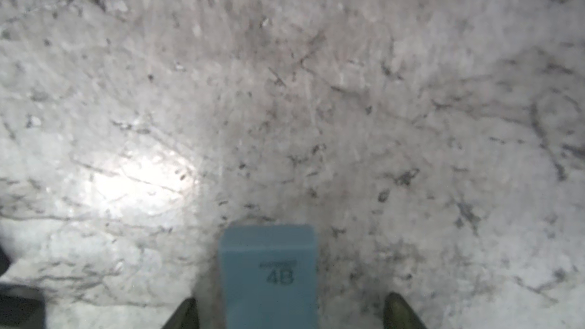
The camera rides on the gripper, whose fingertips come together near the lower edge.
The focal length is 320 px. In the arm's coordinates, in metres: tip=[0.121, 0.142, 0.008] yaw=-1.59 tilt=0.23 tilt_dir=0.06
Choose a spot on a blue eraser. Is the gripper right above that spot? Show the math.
Blue eraser: at (269, 308)
Spot straight below the gripper: (294, 317)
Gap right in the image ≈ -0.006 m
Gap up in the image ≈ 0.010 m
Image right, in the arm's axes = (cos(yaw), sin(yaw)) = (cos(-1.59), sin(-1.59)) = (-0.019, -1.000)
Image up, in the arm's axes = (-sin(yaw), cos(yaw)) = (1.000, -0.019)
Move = gap right · image right + gap up · image up = -0.006 · (-0.019, -1.000) + 0.010 · (1.000, -0.019) = (0.010, 0.006) m
Goal = tip + move = (0.121, 0.142) + (0.010, 0.006) = (0.131, 0.148) m
Distance to move = √(0.010² + 0.006²) = 0.012 m
Lined up (within 0.02 m)? 0.012 < 0.02, so yes
